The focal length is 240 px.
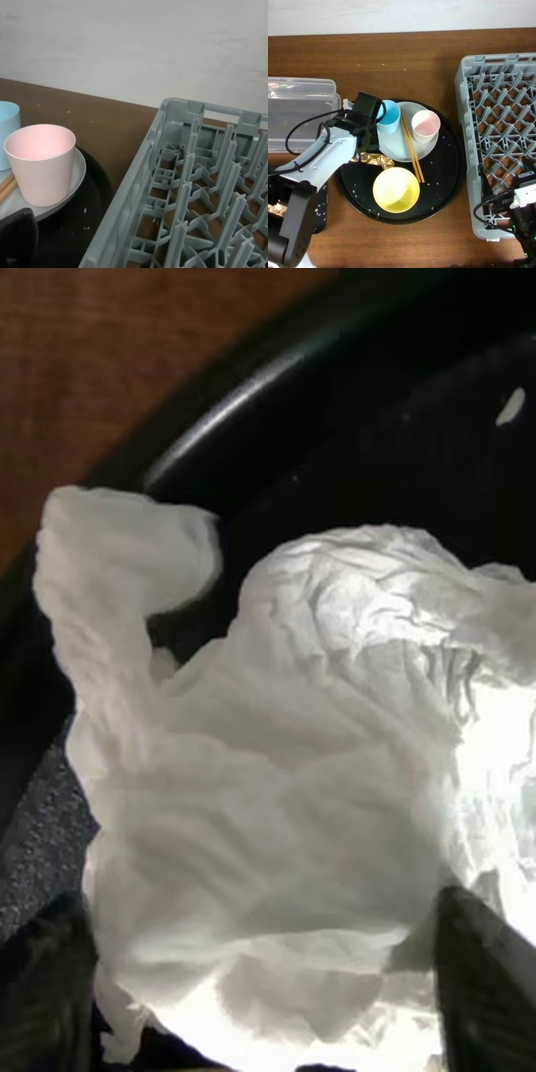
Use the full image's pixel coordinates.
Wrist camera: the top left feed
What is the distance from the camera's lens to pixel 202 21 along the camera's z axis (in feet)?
1.692

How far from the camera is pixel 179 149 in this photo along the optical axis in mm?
440

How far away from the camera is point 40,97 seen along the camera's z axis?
639mm

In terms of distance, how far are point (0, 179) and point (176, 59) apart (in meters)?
0.433

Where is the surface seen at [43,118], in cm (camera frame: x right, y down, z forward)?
(-19.4, -3.3, 53.6)

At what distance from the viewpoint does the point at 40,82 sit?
0.709 metres

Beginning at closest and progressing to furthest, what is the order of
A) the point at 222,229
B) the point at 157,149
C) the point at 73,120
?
the point at 222,229 < the point at 157,149 < the point at 73,120

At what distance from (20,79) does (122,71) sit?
0.320m

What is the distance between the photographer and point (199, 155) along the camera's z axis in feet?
1.377

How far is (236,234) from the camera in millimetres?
270

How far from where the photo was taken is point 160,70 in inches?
23.24

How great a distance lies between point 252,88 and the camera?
1.784 ft

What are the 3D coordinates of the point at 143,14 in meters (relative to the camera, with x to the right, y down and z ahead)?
(0.022, -0.272, 0.546)

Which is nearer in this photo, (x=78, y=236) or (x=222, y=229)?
(x=222, y=229)

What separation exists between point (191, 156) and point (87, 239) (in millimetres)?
173

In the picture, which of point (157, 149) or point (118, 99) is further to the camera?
point (118, 99)

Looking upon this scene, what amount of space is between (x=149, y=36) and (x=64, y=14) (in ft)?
0.718
